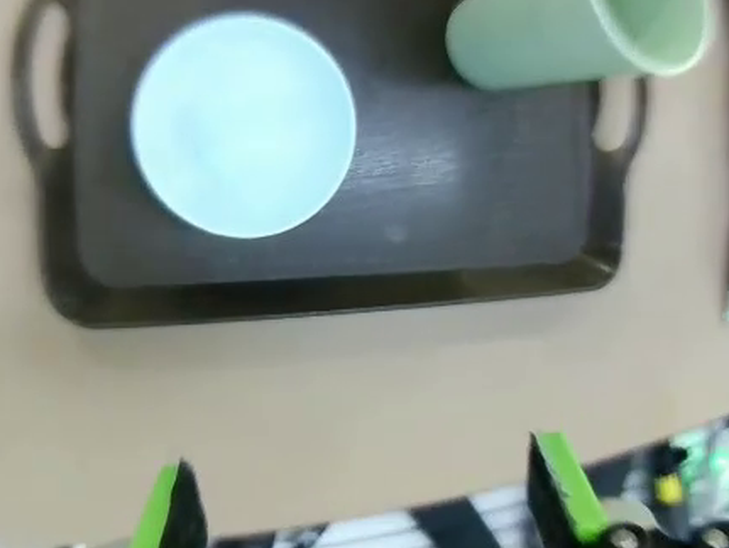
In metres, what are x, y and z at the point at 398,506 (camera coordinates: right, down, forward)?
(0.028, 0.183, 0.460)

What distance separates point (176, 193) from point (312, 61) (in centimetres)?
10.4

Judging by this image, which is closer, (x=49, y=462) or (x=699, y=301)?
(x=49, y=462)

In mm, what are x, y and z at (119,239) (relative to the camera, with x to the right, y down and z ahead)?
(-142, -19, 336)

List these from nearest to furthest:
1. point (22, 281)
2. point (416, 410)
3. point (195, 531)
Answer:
point (195, 531), point (22, 281), point (416, 410)

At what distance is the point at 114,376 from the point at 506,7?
31.7 cm

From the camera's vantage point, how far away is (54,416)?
0.332 m

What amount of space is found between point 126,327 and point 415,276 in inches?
7.76

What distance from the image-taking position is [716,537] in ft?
0.296

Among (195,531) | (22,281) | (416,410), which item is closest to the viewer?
(195,531)

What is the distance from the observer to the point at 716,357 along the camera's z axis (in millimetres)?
610

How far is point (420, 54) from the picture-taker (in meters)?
0.405

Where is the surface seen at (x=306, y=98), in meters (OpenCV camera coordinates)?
(-0.031, -0.096, 0.327)

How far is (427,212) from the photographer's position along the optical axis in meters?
0.425

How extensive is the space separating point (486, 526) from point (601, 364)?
0.830 feet

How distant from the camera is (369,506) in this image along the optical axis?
44.9 cm

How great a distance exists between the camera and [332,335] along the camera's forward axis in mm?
412

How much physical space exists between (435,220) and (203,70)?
196 mm

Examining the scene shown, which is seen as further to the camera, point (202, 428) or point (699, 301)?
point (699, 301)

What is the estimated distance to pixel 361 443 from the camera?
43.6 centimetres

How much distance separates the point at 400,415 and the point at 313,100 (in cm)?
23.9

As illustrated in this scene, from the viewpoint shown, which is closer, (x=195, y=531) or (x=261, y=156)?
(x=195, y=531)

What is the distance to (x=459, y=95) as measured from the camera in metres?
0.423
